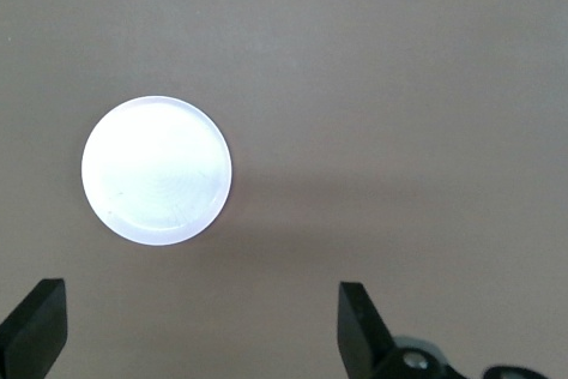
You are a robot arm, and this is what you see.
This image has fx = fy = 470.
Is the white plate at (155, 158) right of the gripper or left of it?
left

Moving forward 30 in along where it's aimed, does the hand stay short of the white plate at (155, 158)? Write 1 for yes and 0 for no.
0

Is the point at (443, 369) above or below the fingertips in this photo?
below

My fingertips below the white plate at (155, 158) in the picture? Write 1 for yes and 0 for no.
1

